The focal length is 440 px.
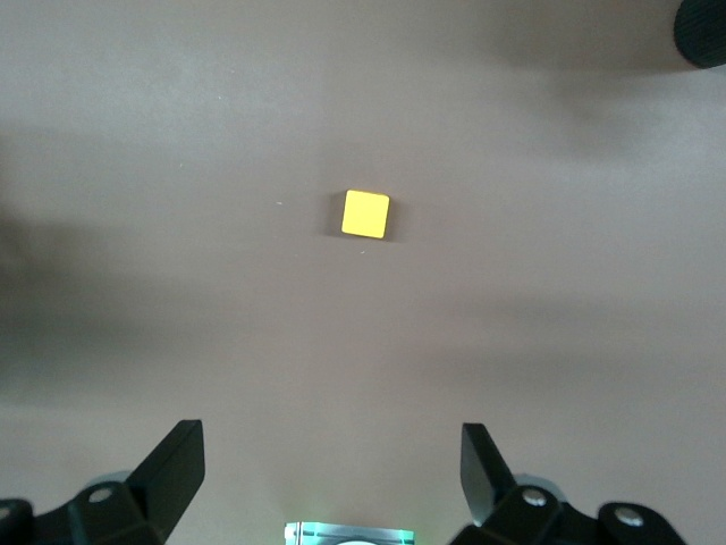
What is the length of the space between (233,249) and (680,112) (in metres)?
0.581

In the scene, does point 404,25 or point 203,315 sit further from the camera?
point 203,315

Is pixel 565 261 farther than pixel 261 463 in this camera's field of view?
No

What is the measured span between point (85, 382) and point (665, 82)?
0.852 m

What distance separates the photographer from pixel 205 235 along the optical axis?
1.864 feet

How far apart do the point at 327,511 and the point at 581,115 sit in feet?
2.134

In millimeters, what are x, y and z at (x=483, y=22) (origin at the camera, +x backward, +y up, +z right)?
(-511, 296, 138)

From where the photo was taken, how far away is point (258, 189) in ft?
1.820

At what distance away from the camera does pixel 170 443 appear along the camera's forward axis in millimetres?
130

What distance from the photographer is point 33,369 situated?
2.004 ft

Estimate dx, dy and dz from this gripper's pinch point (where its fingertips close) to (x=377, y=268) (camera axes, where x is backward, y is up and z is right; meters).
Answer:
(-0.412, 0.067, 0.026)

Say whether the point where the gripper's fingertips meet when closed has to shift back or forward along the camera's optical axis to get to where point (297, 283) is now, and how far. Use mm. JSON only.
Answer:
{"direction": "forward", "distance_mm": 417}

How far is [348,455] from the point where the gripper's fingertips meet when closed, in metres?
0.515

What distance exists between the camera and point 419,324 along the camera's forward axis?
1.941ft

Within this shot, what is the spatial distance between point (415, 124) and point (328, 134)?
0.354 feet

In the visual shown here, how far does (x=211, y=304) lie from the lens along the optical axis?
1.931 ft

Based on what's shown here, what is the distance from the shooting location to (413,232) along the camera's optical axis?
1.855 feet

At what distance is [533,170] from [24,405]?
0.771 m

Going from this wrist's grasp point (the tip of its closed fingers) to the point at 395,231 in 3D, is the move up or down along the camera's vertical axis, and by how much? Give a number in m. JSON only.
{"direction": "up", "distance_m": 0.115}

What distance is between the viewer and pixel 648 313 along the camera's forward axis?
58.5 centimetres

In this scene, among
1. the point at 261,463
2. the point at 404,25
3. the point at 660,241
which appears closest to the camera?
the point at 404,25

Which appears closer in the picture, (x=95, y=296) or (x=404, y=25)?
(x=404, y=25)

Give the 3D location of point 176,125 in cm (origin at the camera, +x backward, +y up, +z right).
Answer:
(-53.9, 18.4, -23.4)

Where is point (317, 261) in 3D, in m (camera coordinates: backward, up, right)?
(-0.575, 0.016, -0.064)

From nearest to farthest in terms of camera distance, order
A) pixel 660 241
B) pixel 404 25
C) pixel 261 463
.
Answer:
1. pixel 404 25
2. pixel 660 241
3. pixel 261 463

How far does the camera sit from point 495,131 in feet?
1.763

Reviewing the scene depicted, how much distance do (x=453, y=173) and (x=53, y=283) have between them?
0.547 metres
